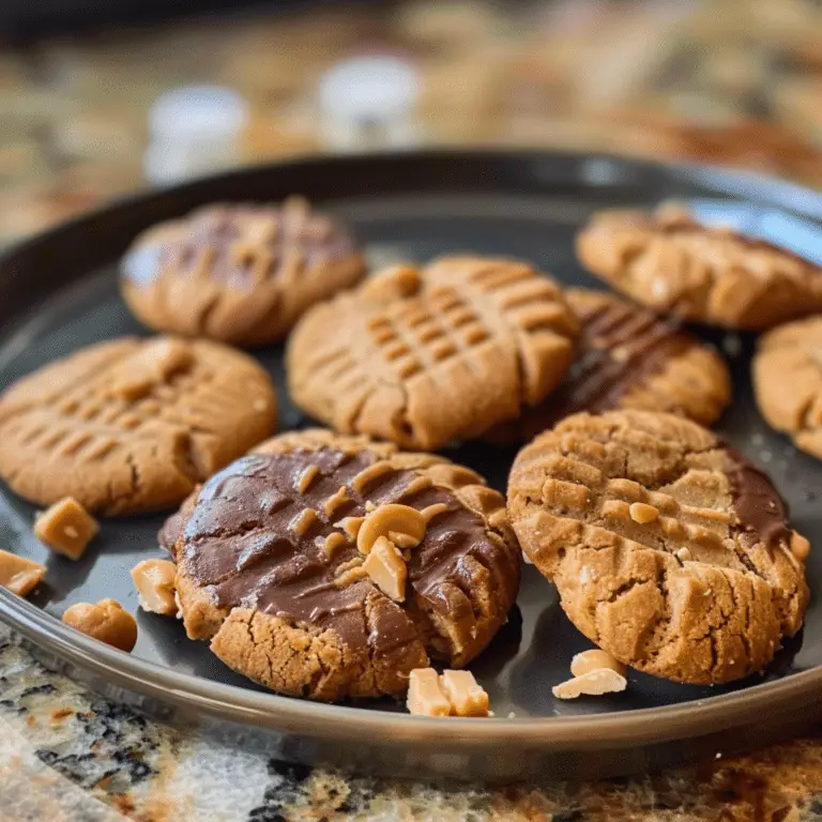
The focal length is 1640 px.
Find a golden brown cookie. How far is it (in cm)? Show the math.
Location: (339, 560)
Edges: (179, 563), (519, 566)
Size in pixels = √((519 - 179)² + (566 - 563)²) = 340 px
Real size ≈ 6.4 cm
Depth = focal length × real size / size in pixels = 1640 × 6.4 / 340 = 30.9 cm
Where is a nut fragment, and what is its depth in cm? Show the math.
Location: (104, 623)
Edges: (66, 609), (136, 635)
Size in pixels = √((136 - 66)² + (635 - 609)²) = 75 px
Real size ≈ 1.4 cm
Depth = focal length × real size / size in pixels = 1640 × 1.4 / 75 = 30.6 cm
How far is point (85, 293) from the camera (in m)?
0.425
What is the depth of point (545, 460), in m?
0.318
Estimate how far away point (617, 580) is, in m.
0.302
